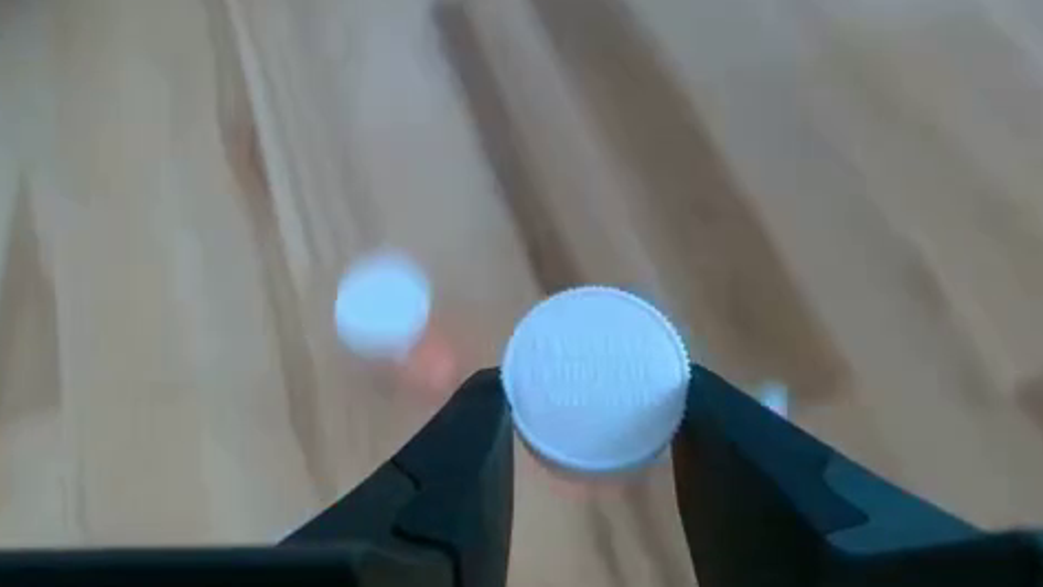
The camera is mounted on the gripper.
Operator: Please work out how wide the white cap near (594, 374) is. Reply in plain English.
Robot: About 2.5cm.
